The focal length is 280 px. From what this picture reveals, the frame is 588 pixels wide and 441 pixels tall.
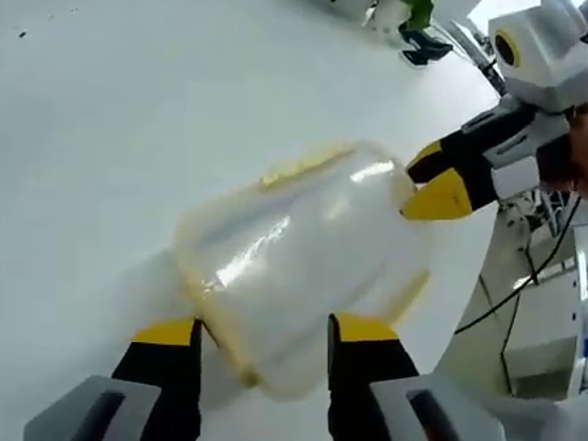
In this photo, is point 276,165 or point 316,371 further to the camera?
point 276,165

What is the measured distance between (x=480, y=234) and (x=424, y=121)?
0.208 meters

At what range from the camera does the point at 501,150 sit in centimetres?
13.4

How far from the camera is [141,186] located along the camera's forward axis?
0.186 metres

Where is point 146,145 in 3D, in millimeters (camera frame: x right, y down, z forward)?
(-121, -60, 197)

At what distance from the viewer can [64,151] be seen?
162mm

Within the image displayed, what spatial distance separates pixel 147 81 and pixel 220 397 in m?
0.281

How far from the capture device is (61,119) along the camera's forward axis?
0.166 metres

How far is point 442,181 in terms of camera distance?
15.9 centimetres

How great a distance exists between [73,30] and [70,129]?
0.553 feet

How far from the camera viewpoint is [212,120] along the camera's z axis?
0.232 metres

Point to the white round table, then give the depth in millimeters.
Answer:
(64, 134), 164 millimeters

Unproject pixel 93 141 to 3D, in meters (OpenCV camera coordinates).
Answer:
(-0.166, -0.061, 0.176)

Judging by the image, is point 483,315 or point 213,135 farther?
point 483,315

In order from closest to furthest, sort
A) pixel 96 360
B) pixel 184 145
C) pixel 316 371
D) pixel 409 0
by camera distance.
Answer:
pixel 96 360, pixel 316 371, pixel 184 145, pixel 409 0

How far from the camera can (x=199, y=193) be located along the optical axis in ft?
0.675

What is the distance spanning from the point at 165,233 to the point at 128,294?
53mm

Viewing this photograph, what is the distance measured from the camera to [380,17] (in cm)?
44.9

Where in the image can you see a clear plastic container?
(305, 251)
